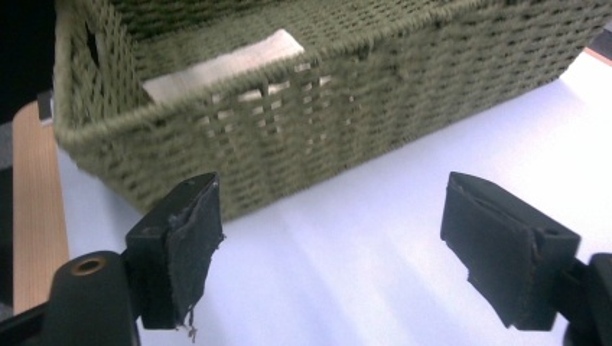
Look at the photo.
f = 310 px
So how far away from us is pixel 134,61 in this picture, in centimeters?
32.3cm
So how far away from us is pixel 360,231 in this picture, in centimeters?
22.2cm
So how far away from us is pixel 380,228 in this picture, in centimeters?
22.3cm
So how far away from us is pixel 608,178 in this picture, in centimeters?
23.9cm
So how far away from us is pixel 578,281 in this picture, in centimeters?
6.1cm
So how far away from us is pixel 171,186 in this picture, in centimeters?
16.9cm
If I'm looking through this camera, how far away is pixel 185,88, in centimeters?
28.6cm
